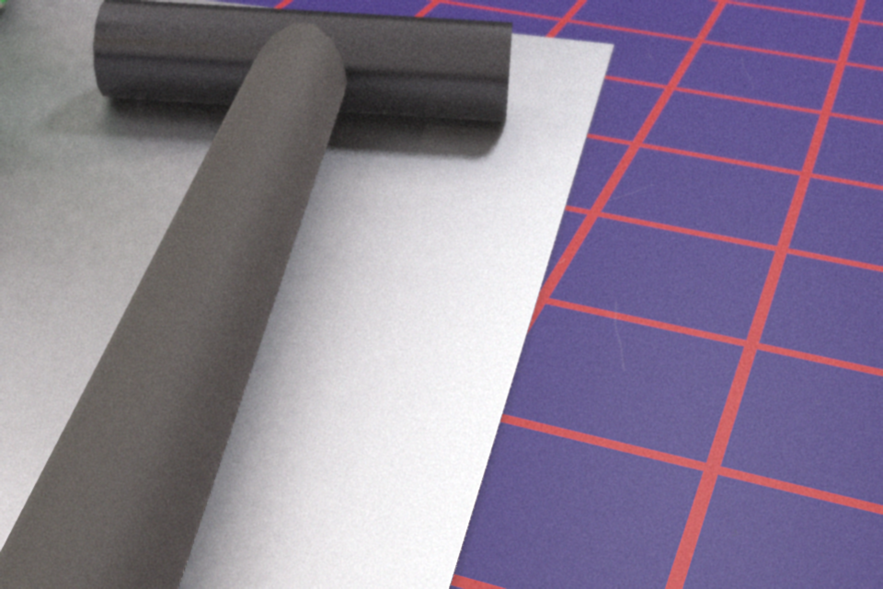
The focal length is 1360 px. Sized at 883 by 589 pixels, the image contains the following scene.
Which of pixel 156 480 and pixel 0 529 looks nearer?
pixel 156 480

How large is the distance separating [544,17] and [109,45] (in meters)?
0.157

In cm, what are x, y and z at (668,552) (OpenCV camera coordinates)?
(3.7, 4.2, 22.3)

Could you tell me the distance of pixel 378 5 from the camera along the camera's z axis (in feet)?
1.501

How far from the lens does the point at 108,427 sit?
202 mm

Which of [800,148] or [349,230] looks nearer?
[349,230]

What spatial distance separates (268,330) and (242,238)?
0.025 m

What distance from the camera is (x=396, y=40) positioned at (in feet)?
1.171

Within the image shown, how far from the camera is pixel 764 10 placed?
1.540 feet

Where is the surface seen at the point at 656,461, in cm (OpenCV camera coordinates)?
(3.8, 3.0, 24.4)

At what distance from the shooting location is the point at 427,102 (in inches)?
14.22

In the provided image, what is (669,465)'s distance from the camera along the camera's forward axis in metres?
0.243

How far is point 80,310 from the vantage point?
0.279 meters

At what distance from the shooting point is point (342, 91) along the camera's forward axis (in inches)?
13.82

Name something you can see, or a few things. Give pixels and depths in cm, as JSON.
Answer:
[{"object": "hammer", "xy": [220, 259], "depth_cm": 24.9}]

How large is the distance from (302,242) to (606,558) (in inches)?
4.65

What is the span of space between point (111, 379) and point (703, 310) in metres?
0.133
